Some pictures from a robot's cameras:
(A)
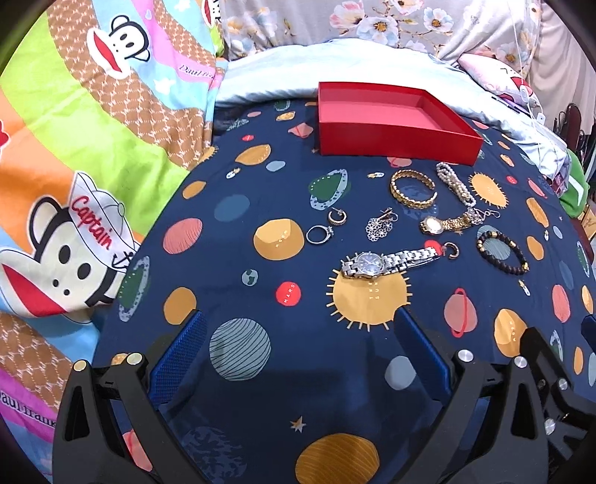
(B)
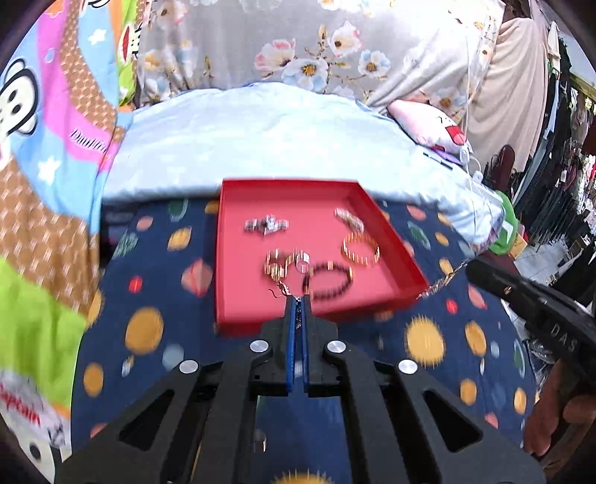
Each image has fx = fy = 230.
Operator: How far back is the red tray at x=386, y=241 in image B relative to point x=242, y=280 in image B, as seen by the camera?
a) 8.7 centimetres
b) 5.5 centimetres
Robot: b)
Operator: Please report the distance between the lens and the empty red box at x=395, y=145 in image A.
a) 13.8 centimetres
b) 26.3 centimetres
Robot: b)
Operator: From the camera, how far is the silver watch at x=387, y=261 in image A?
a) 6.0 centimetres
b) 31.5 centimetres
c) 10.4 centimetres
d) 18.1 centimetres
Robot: d)
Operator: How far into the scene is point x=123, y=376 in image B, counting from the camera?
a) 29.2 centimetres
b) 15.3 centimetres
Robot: b)
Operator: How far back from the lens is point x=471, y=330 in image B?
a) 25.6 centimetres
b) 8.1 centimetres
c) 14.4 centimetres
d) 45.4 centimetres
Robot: a)
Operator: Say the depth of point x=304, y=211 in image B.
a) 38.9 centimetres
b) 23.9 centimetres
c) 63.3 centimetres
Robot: a)
